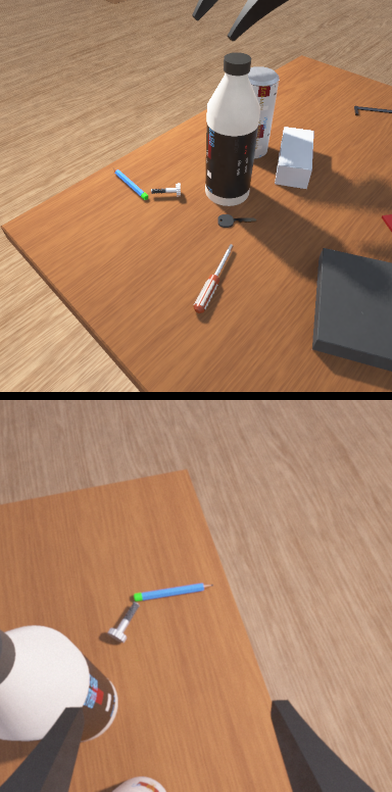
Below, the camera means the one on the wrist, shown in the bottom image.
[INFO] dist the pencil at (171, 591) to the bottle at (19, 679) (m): 0.216
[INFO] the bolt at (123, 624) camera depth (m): 0.334
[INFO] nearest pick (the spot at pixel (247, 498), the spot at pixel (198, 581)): spot at pixel (198, 581)
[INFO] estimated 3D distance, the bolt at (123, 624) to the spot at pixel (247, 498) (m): 1.136
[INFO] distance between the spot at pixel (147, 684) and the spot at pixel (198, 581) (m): 0.123
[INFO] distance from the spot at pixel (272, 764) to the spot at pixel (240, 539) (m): 1.037
